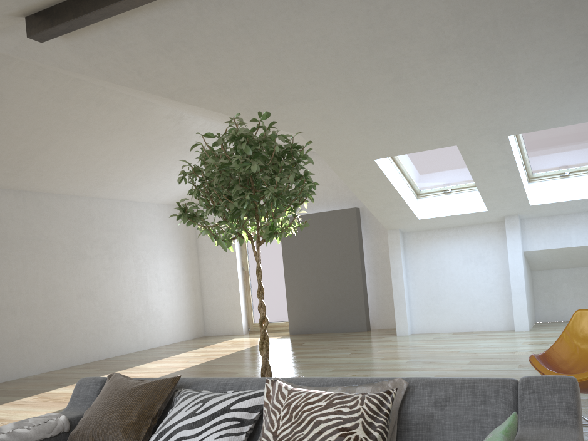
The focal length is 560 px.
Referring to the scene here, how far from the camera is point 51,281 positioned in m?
8.97

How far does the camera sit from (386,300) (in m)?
9.94

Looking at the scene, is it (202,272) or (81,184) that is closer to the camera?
(81,184)

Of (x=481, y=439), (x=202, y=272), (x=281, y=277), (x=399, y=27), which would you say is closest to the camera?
(x=481, y=439)

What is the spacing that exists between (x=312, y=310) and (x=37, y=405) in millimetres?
5286

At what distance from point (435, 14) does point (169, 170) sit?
252 inches

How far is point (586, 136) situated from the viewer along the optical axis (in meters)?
6.69

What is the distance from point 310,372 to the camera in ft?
20.6

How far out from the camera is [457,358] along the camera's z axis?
20.3ft

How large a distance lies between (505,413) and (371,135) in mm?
4915

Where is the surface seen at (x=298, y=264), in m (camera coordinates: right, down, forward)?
(0.09, 0.83, 10.51)

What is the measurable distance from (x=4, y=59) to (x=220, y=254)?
6.19m

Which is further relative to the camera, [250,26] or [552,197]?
[552,197]

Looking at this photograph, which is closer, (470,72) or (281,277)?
(470,72)

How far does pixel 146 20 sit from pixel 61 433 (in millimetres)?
3827

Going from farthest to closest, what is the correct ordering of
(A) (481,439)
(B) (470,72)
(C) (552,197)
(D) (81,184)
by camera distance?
1. (D) (81,184)
2. (C) (552,197)
3. (B) (470,72)
4. (A) (481,439)

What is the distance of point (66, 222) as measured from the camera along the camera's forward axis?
30.8 feet

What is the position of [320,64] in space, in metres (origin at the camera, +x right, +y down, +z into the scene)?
(0.26, -1.50, 5.53)

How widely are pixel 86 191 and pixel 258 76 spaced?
5.00 meters

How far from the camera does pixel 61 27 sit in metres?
5.21

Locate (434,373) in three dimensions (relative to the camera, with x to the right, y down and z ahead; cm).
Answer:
(143, 156, 548)

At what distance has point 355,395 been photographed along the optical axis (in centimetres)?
194

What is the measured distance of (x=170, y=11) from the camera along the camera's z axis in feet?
16.9
